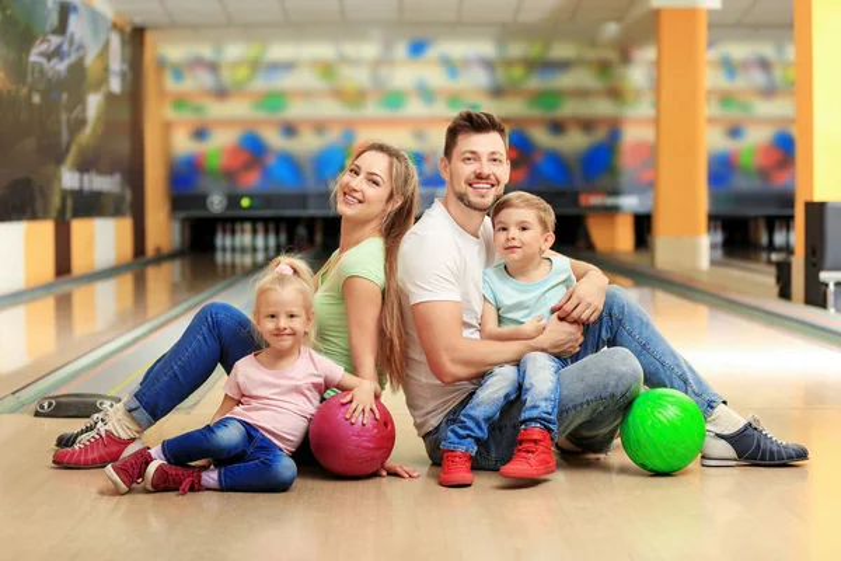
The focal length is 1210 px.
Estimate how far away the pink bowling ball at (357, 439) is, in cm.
300.8
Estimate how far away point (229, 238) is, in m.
15.98
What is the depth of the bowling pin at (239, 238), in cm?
1606.2
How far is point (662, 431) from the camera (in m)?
3.04
